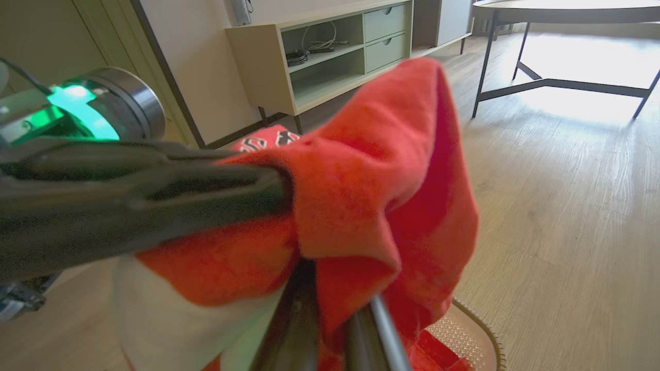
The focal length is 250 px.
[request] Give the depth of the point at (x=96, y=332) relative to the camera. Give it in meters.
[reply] 0.694 meters
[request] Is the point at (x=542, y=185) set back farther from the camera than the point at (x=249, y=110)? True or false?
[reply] false
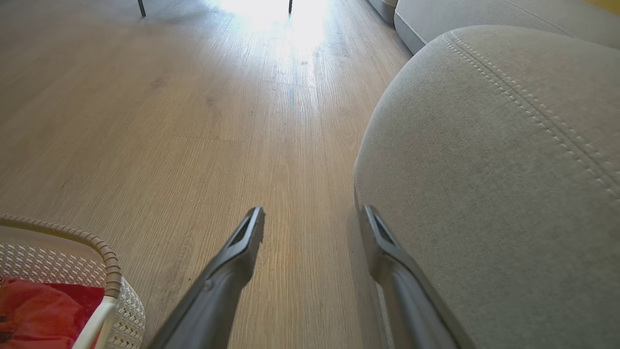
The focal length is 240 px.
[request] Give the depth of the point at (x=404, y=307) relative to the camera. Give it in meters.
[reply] 0.068 meters
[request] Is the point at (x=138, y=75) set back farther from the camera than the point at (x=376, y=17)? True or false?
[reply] false
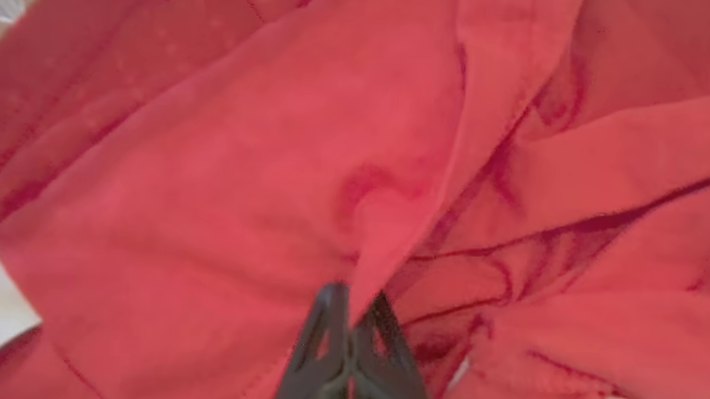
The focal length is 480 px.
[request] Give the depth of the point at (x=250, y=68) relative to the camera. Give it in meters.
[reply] 0.117 meters
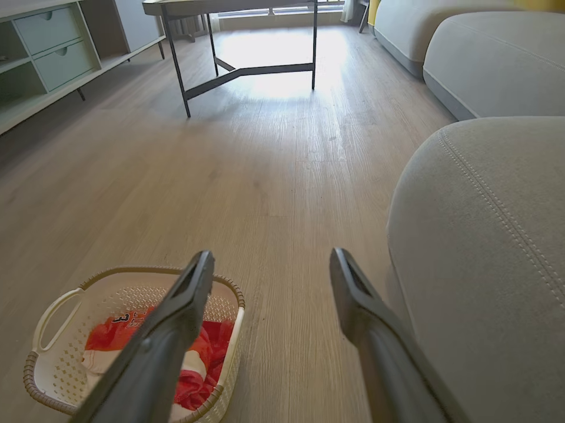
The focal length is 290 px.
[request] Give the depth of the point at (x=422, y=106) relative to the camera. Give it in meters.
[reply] 1.362 meters
